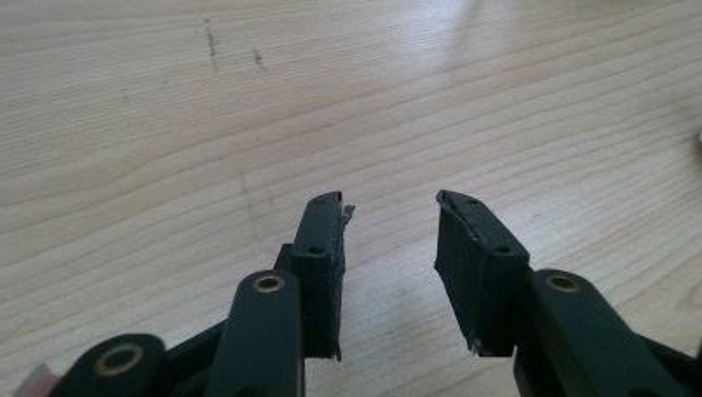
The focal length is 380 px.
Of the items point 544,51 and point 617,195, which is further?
point 544,51

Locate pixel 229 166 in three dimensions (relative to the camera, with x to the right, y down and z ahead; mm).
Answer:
(-51, -13, 159)

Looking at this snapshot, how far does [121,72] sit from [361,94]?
4.66 inches

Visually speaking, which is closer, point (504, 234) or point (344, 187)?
point (504, 234)

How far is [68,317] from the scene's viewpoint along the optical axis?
12.9cm

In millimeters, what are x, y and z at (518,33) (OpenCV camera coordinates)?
(89, -88, 201)

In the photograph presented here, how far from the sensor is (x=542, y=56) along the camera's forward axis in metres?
0.193

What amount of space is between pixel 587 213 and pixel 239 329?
145mm

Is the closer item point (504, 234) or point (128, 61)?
point (504, 234)

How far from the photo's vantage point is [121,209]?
0.488 ft

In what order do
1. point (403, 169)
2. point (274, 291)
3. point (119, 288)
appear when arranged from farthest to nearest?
point (403, 169) → point (119, 288) → point (274, 291)

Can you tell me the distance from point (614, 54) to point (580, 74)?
2.6 centimetres

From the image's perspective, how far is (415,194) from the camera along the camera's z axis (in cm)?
15.3

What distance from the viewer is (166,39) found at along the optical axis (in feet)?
0.644

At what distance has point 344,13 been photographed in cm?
20.7

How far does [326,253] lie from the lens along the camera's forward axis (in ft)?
0.246

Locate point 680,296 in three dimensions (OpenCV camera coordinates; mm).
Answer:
(118, 35, 134)

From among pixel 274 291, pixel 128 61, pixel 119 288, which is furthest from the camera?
pixel 128 61

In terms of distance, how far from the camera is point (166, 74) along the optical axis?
0.604ft

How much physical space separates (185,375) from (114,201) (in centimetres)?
11.4

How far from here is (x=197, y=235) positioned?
14.4 cm

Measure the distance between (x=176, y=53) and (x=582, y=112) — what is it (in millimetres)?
200

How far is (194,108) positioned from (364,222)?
0.315 ft
